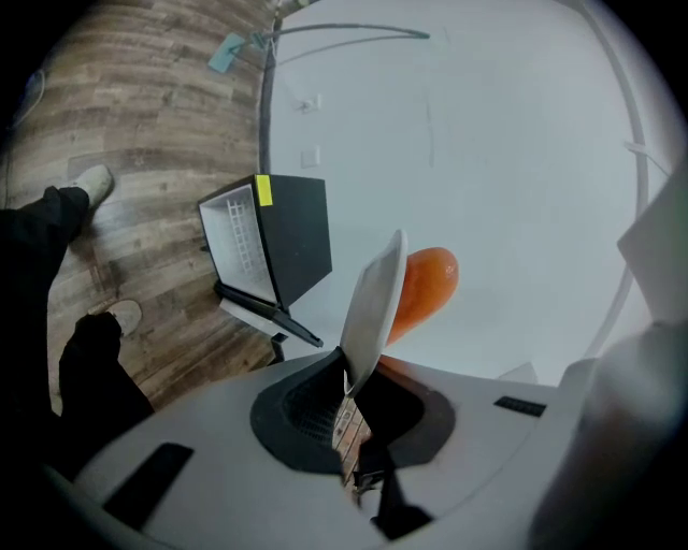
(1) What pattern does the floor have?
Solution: The floor has a wood-grain plank pattern.
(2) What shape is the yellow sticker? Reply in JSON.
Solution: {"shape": "rectangle"}
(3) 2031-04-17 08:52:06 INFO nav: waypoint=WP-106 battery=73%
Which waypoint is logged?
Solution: The logged waypoint is WP-106.
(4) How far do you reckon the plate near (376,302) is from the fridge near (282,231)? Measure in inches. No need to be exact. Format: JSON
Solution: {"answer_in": 18}
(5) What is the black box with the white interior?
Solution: It looks like a small fridge with its door open.
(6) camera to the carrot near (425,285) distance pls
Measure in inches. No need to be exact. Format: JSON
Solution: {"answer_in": 4}
